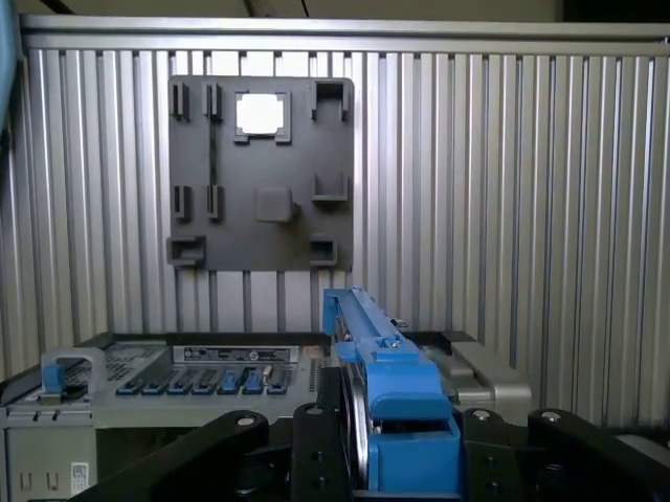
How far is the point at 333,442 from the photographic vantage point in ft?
0.292

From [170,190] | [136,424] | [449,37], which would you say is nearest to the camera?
[136,424]

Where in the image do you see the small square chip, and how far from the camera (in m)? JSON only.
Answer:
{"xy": [263, 114], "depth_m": 0.445}

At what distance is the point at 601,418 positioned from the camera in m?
0.509

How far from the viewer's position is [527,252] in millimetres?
488

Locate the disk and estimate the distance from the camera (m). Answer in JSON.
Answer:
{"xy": [382, 366], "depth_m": 0.111}

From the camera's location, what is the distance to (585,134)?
0.484 meters

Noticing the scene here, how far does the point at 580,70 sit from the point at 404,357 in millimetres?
512

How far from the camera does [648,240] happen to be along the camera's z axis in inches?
19.50

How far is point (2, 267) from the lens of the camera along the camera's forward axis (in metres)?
0.463

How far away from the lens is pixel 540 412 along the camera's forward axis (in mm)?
104

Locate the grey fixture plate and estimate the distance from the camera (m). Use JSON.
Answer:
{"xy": [263, 173], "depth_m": 0.461}

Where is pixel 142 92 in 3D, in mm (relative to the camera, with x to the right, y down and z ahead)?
(-219, -182, 458)

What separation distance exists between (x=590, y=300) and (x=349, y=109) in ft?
1.217

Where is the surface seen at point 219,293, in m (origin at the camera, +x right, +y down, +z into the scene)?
(-0.136, 0.046, 0.475)

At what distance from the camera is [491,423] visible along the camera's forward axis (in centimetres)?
9.8

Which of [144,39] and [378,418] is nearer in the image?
[378,418]

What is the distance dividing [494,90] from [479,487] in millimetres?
489

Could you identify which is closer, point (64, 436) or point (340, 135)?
point (64, 436)

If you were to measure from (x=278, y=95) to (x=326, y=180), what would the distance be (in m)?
0.105
